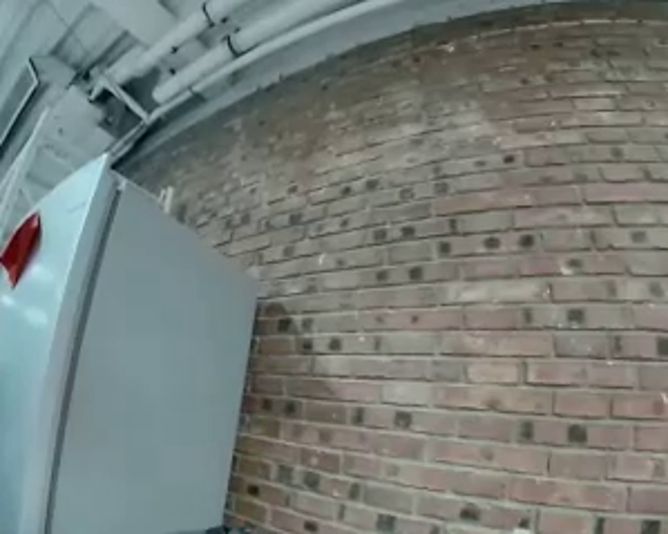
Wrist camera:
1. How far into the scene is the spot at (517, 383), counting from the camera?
about 66.8 centimetres
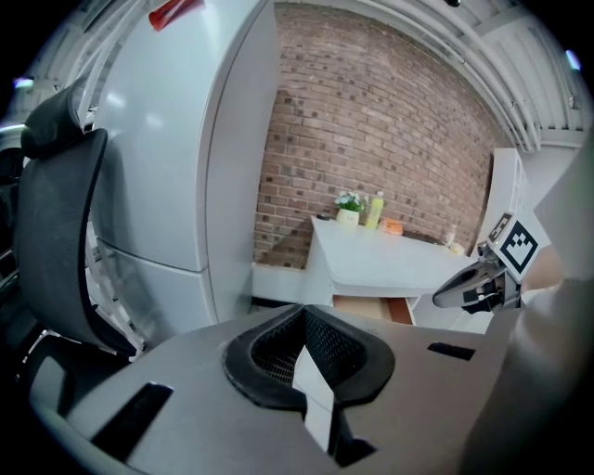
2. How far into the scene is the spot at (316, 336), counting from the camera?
about 8.6 centimetres
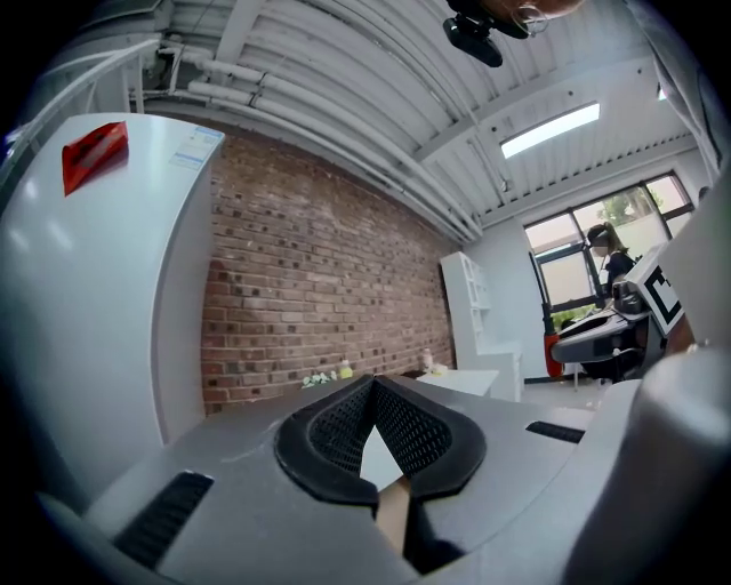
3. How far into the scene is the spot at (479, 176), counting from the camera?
about 179.9 centimetres
